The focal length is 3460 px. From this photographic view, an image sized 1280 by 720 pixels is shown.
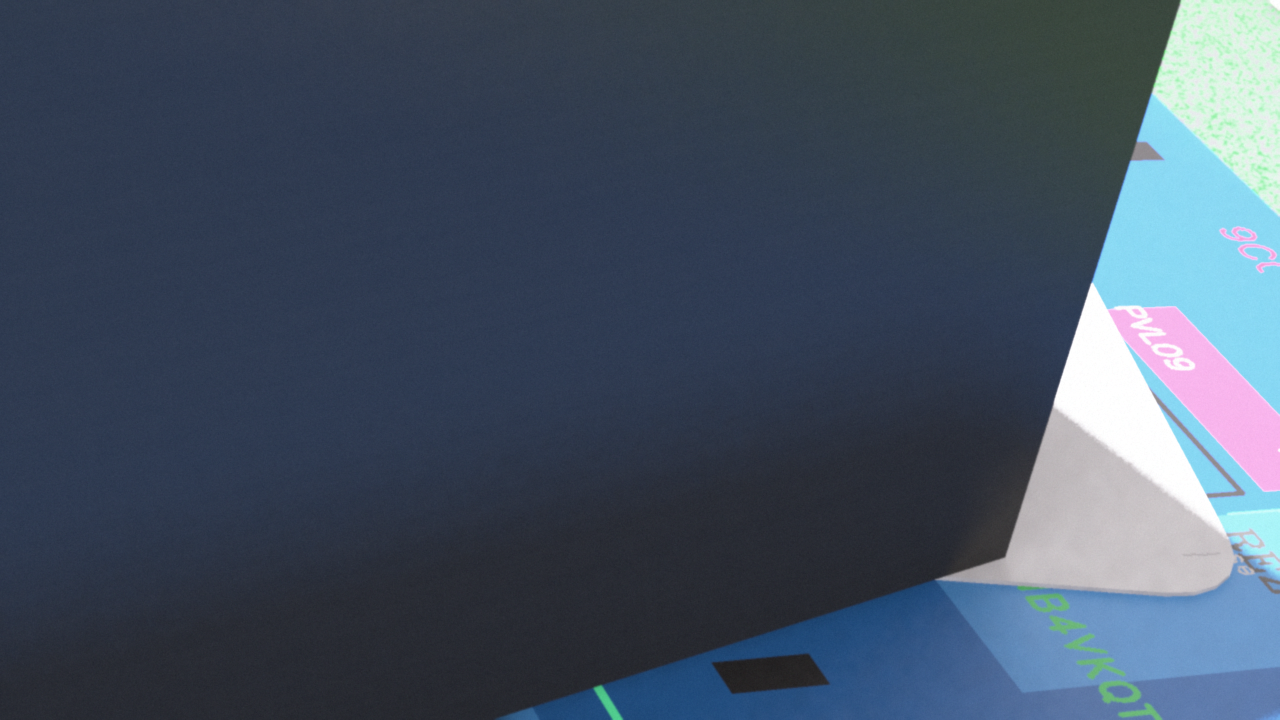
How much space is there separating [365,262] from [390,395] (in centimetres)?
2.4

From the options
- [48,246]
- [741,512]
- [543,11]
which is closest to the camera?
[48,246]

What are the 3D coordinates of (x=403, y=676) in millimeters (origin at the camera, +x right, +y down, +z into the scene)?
(-33, 44, 484)

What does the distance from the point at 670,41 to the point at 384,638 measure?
93mm

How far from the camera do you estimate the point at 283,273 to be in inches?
16.81

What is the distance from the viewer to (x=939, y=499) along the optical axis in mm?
547

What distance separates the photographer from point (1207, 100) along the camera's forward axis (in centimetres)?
257.7

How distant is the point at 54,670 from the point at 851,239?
13.2 cm

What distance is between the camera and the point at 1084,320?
645 mm

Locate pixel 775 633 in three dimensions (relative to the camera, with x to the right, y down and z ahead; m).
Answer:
(0.021, 0.043, 0.538)

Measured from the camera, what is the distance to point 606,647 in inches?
20.14

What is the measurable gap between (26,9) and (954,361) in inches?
7.61

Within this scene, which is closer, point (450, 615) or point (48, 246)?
point (48, 246)

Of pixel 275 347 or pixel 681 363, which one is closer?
pixel 275 347

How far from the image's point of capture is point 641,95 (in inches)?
17.79

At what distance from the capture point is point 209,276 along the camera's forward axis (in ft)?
1.375

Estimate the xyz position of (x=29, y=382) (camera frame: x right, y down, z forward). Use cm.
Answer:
(-7.2, 0.3, 41.0)

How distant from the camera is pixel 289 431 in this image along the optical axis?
0.443m

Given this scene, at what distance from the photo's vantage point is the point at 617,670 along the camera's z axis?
1.694ft

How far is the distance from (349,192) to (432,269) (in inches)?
0.84

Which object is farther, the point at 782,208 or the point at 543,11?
the point at 782,208

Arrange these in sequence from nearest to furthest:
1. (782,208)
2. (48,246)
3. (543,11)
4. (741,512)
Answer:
(48,246) → (543,11) → (782,208) → (741,512)

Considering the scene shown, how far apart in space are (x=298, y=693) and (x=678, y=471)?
0.217 ft
